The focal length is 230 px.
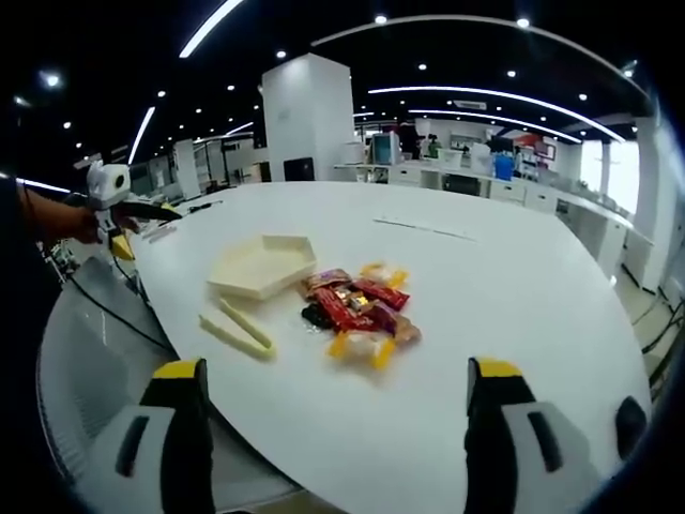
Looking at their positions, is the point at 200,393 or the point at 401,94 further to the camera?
the point at 401,94

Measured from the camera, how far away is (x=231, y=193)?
147.8 centimetres

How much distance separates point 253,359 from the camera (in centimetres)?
23.8

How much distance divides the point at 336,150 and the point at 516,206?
2.83 meters

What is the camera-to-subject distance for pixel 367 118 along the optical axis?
224.02 inches

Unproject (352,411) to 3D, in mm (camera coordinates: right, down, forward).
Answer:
(14, 138, 177)

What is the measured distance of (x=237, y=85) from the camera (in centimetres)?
299.6

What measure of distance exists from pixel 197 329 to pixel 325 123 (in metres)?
3.27

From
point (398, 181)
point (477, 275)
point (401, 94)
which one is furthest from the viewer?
point (401, 94)

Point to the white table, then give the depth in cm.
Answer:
(513, 290), 30.1 cm

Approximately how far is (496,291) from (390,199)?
0.64 metres

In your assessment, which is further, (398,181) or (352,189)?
(398,181)

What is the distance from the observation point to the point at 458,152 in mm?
1917

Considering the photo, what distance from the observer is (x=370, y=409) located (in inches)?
6.98

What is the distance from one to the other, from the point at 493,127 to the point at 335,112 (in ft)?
17.84

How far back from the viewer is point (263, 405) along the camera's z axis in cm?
18.3

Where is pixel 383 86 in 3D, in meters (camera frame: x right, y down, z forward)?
(1.051, -4.085, 3.938)

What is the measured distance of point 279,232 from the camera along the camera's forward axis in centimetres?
60.5
